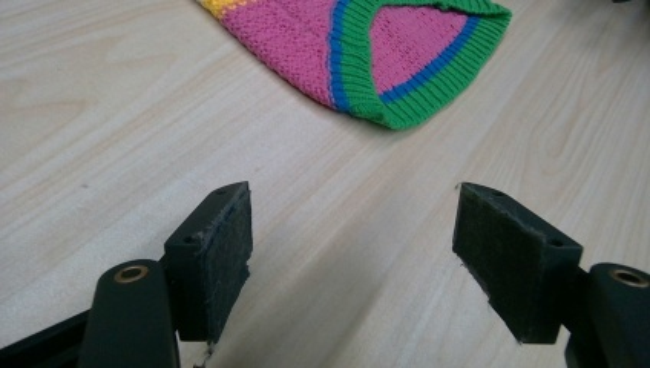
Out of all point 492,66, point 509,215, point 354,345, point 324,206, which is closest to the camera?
point 509,215

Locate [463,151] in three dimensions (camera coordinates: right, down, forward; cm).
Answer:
(6.9, -1.7, 16.5)

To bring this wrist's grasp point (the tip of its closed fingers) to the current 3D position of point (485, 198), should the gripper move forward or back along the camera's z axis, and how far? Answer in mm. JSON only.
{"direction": "back", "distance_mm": 27}

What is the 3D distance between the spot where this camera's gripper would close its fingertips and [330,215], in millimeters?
22

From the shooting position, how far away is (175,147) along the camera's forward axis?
0.427 ft

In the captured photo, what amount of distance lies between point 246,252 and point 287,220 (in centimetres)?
3.7

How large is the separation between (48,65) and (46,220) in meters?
0.07

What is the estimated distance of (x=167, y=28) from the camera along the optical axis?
0.15m

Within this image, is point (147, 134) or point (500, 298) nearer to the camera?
point (500, 298)

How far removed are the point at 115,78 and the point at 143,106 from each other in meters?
0.02

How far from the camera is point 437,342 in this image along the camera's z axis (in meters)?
0.12

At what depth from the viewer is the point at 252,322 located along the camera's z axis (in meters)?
0.11

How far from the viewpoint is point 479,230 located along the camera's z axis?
0.09 m

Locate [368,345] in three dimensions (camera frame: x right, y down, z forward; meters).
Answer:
(0.015, 0.056, 0.115)

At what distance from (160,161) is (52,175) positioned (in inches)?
1.36

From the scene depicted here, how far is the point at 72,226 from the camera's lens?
110mm

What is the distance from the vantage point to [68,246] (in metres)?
0.11

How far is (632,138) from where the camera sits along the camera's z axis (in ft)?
0.67

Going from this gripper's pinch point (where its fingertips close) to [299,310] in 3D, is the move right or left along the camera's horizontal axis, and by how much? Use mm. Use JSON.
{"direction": "left", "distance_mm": 18}

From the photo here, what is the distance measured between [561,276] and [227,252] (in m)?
0.07

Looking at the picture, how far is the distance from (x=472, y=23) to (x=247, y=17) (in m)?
0.14

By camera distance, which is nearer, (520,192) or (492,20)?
(520,192)

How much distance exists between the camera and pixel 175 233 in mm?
68

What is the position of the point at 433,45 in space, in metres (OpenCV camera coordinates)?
(0.062, -0.079, 0.189)

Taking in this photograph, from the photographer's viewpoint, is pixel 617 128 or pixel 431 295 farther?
pixel 617 128

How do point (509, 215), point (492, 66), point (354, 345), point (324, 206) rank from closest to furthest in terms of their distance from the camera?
point (509, 215) → point (354, 345) → point (324, 206) → point (492, 66)

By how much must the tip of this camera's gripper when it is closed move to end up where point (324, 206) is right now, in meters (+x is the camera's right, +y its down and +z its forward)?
(-0.010, 0.001, 0.021)
